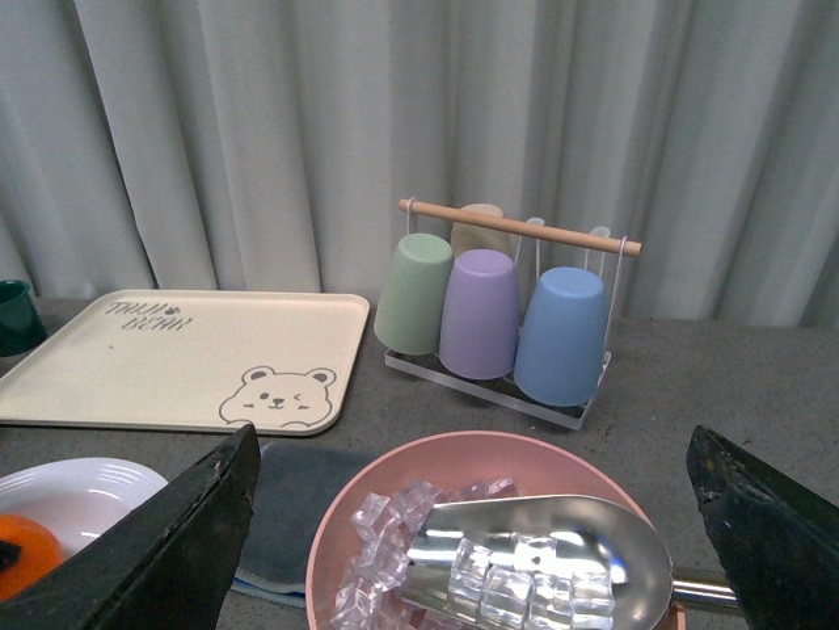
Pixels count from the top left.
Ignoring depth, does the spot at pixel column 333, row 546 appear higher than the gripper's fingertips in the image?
No.
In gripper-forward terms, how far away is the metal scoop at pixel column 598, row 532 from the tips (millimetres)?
120 millimetres.
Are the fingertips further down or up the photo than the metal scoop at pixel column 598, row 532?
Up.
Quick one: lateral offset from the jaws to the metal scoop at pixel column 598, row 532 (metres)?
0.093 metres right.
